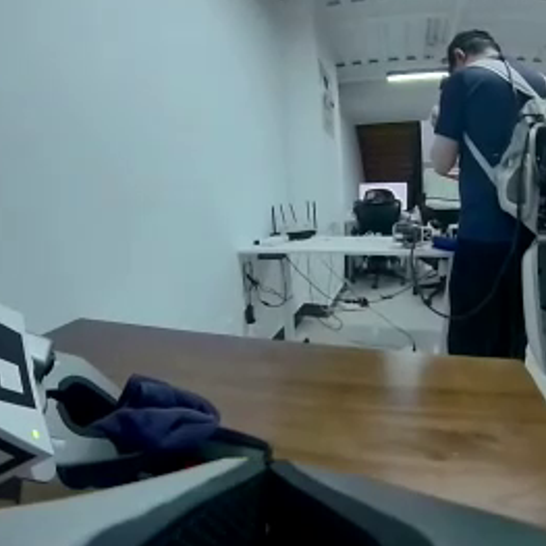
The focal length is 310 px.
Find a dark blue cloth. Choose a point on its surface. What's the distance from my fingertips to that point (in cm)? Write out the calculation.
Where the fingertips would meet: at (251, 453), depth ≈ 10.7 cm
Dark blue cloth: at (154, 416), depth ≈ 21.7 cm
Ahead = object depth - fingertip depth = 21.7 - 10.7 = 11.0 cm
Right of the fingertips ≈ -7.9 cm
Down from the fingertips ≈ 2.8 cm
Total distance = √(ahead² + right² + down²) = √(11.0² + (-7.9)² + 2.8²) = 13.8 cm
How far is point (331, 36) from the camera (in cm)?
272.4
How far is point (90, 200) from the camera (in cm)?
82.3
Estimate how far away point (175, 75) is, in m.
1.093
